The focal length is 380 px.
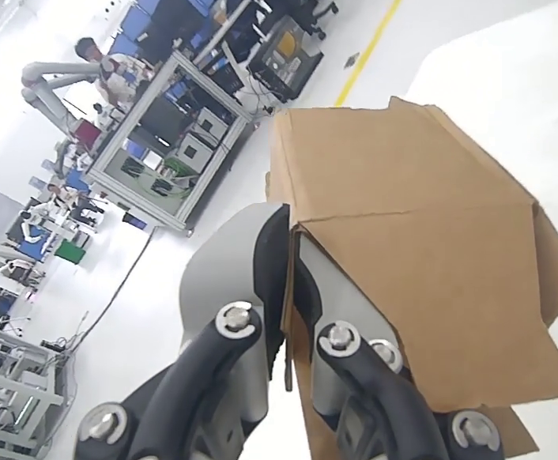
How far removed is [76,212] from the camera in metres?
7.222

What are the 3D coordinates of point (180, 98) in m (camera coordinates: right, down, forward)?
(-1.066, -1.426, 4.122)

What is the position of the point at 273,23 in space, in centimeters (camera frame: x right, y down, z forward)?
(-5.3, -184.6, 337.9)

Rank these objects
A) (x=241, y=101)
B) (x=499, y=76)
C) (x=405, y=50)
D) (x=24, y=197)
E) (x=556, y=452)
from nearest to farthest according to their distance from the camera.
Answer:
(x=556, y=452) → (x=499, y=76) → (x=405, y=50) → (x=241, y=101) → (x=24, y=197)

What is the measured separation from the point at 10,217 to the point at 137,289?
5.072 m

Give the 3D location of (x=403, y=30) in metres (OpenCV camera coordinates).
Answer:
(0.756, -1.213, 2.273)

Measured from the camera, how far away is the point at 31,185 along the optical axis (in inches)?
275.38

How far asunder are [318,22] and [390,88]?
2.087 metres

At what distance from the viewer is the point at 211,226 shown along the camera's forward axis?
2937 millimetres

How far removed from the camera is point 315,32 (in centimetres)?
337.8

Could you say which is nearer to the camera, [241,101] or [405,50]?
[405,50]

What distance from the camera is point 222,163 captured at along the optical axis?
11.575ft

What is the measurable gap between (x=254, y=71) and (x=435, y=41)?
145.2 cm

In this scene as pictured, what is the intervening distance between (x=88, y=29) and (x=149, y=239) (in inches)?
208.10

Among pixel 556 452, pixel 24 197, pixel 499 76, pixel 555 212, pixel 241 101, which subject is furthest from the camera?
pixel 24 197

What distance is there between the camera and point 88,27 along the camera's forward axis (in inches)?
276.30

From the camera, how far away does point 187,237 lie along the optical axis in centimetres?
321.5

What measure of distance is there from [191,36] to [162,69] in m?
0.344

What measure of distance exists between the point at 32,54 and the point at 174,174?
229.42 inches

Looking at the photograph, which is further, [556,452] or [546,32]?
[546,32]

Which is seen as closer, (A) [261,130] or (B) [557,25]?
(B) [557,25]

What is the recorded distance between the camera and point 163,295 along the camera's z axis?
9.725 feet

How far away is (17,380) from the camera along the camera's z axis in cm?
348.4
